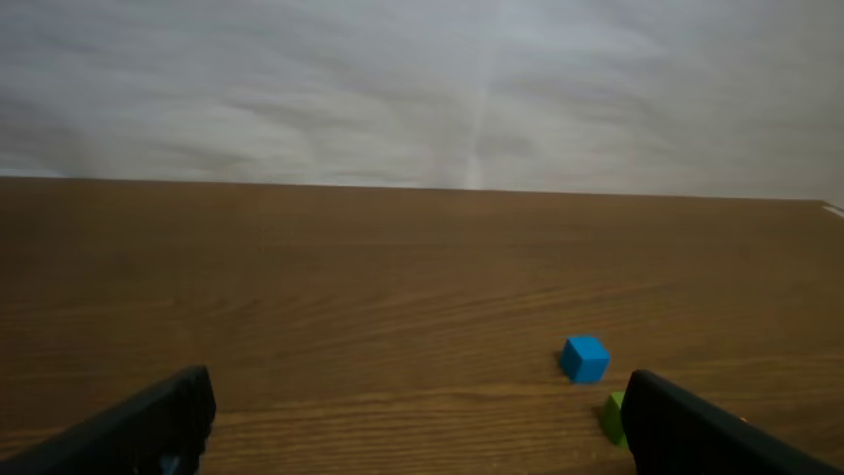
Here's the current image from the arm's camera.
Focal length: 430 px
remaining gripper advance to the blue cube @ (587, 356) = 7.9 in
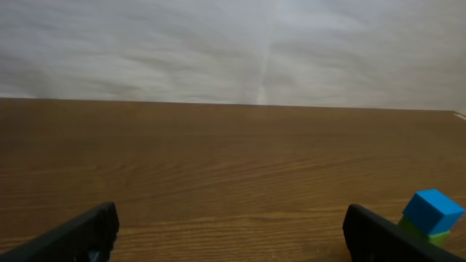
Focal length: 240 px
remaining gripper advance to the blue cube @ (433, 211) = 3.3 in
